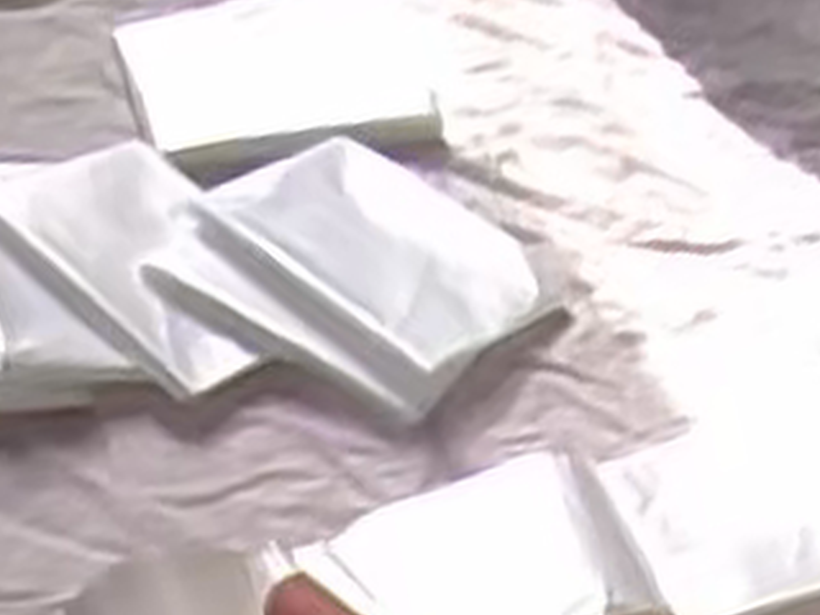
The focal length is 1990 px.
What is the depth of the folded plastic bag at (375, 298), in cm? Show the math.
Edge pixels: (142, 266), (560, 306)
Physical size ≈ 11.2 cm
Apparent size = √((560 − 142)² + (306 − 266)²) = 420 px
Distance from the camera = focal length × physical size / apparent size = 1990 × 11.2 / 420 = 53.1 cm
